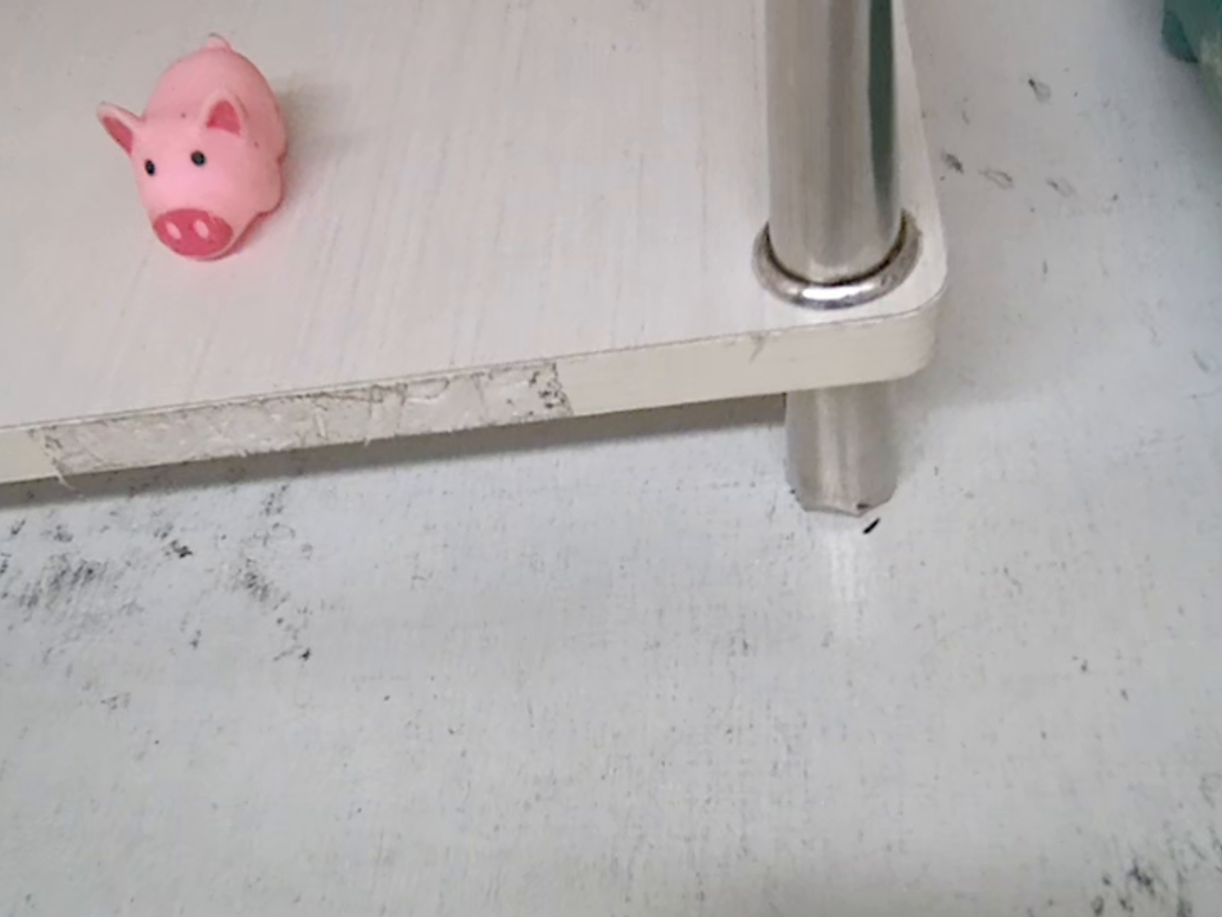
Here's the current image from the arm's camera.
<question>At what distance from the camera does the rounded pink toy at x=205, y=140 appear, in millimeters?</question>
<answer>254</answer>
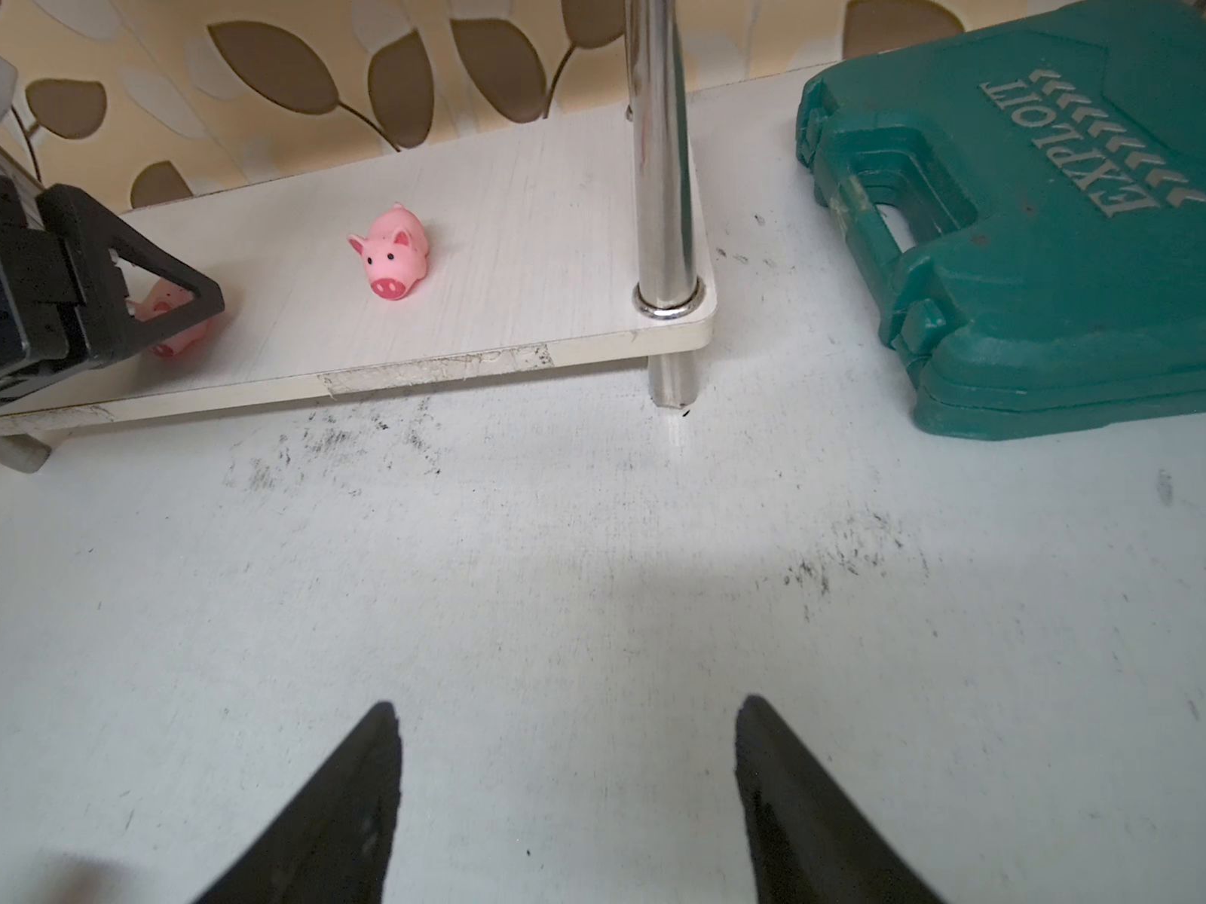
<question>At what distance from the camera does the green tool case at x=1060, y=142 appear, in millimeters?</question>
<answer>231</answer>
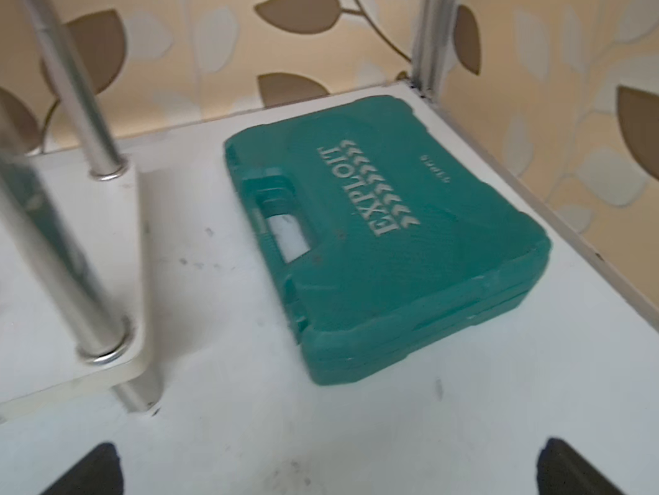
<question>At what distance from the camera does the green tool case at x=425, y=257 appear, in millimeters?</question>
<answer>288</answer>
